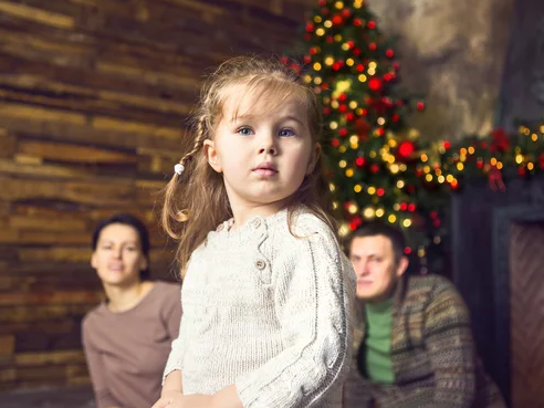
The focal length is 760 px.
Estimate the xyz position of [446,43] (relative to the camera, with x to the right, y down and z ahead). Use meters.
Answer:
(1.44, -1.33, 6.26)

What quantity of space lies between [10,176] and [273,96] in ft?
13.6

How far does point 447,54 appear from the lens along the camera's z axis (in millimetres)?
6267

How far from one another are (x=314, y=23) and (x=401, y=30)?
3.14 ft

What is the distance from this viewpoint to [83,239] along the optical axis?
5495 mm

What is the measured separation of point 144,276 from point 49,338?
2.37 metres

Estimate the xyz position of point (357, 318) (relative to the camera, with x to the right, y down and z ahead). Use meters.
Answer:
(0.38, 0.51, 3.36)

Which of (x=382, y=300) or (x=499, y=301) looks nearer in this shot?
(x=382, y=300)

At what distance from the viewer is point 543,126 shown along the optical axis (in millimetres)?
4701

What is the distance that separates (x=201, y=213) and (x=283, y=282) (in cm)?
35

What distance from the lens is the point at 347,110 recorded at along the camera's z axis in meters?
5.71

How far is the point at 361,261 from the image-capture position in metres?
3.39

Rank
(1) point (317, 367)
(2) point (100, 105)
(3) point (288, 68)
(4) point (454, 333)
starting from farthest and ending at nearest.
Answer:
(2) point (100, 105) > (4) point (454, 333) > (3) point (288, 68) > (1) point (317, 367)

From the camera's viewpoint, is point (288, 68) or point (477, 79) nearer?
point (288, 68)

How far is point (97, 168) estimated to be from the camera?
18.4 ft

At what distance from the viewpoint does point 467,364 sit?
301 cm

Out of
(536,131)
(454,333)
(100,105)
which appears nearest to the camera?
(454,333)

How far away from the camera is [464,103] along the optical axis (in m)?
6.10

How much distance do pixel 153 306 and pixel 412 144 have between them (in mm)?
2932

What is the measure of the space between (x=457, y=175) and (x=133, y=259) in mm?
2882

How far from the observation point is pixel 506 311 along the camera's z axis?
516 centimetres

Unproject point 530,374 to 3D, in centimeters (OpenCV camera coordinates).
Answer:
(175, 116, 510)
